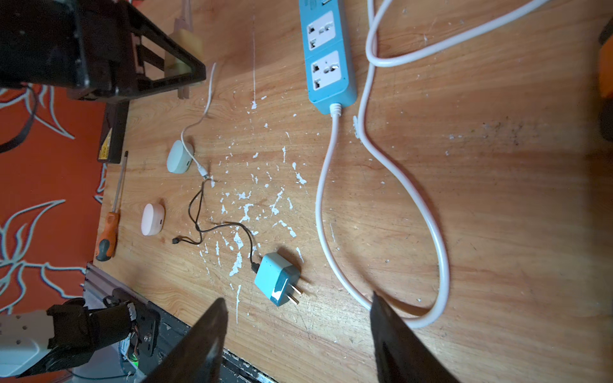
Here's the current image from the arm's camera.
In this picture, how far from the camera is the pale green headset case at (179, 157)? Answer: 39.2 cm
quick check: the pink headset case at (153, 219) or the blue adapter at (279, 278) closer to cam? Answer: the blue adapter
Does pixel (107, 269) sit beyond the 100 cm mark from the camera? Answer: no
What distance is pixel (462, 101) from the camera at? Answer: 19.8 cm
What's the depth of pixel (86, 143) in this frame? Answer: 62.2 cm
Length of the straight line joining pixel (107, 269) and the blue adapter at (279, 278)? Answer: 57.0 cm
